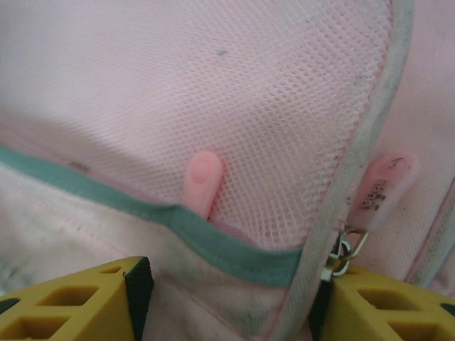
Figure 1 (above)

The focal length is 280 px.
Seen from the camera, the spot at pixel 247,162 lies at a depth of ninety millimetres.
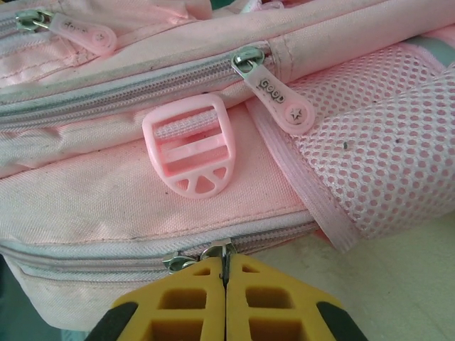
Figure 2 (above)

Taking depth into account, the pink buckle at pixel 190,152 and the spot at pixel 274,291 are sixty-three millimetres apart.
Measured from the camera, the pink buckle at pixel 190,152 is one hundred fourteen millimetres away.
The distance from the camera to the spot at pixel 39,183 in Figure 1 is one hundred fourteen millimetres.
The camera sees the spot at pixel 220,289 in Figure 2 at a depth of sixty-nine millimetres.
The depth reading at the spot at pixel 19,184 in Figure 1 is one hundred nineteen millimetres.
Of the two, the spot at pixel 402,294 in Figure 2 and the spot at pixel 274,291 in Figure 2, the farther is the spot at pixel 402,294 in Figure 2.
